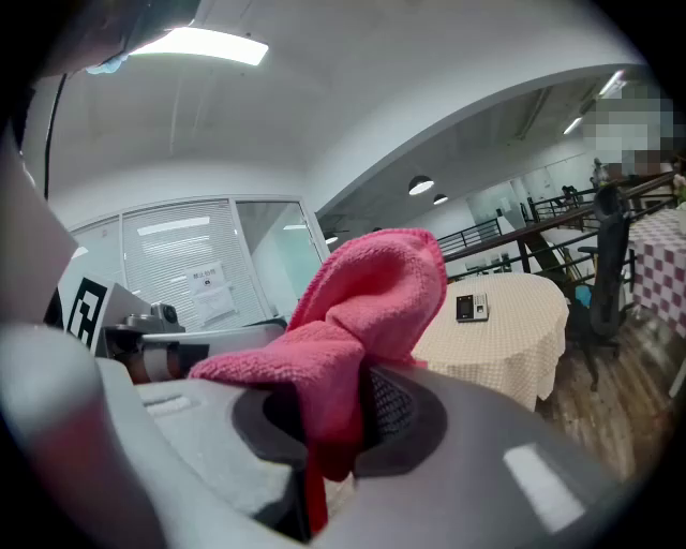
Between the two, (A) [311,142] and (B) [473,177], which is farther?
(B) [473,177]

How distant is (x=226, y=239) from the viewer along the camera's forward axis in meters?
1.489

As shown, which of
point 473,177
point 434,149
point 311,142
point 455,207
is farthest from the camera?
point 455,207

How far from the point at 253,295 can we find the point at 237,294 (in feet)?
0.548

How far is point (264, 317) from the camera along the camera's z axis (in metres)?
1.571

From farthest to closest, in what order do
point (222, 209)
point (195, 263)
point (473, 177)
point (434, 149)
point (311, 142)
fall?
point (473, 177) > point (434, 149) > point (311, 142) > point (222, 209) > point (195, 263)

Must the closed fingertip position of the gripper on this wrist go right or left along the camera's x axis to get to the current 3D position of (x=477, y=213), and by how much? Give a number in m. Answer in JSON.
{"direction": "right", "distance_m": 5.857}

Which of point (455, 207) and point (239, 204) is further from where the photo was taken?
point (455, 207)

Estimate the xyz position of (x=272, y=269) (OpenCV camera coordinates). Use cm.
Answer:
(-86.4, -3.4, 187.2)

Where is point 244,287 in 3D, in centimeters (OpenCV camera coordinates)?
(-102.0, 15.9, 151.4)

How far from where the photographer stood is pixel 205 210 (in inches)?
54.14

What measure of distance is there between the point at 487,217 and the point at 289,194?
308.67 inches

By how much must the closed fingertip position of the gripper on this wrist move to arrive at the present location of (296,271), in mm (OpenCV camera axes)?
(-629, -62, 2010)

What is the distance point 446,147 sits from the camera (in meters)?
3.977

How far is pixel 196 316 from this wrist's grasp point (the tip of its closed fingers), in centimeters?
168.8

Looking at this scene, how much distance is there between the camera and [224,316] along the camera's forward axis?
4.267ft

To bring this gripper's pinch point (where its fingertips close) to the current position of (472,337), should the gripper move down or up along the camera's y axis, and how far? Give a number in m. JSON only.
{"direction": "down", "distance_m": 0.244}

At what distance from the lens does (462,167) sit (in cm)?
490.0

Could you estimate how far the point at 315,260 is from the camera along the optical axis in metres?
2.365

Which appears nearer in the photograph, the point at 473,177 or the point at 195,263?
the point at 195,263

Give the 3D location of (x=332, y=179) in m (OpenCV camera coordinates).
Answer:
(-0.159, -1.340, 2.143)

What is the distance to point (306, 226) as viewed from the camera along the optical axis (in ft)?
7.722

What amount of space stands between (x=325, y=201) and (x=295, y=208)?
1.527ft

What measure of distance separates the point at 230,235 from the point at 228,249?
6.60 inches

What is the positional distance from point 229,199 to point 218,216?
0.256 metres

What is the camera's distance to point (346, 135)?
6.009 ft

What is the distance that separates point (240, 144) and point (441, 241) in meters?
7.902
